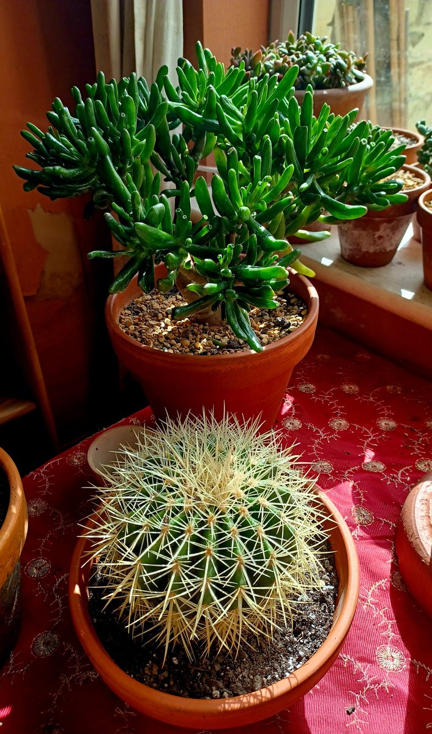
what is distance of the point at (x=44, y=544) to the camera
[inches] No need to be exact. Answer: 37 in
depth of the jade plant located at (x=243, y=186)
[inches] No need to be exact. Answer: 35 in
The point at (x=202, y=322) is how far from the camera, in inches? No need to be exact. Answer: 39 in
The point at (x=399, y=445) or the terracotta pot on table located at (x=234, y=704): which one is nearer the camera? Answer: The terracotta pot on table located at (x=234, y=704)
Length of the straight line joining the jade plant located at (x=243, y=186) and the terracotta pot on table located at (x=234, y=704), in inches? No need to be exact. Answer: 21 in
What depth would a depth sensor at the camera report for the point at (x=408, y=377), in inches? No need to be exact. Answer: 48 in
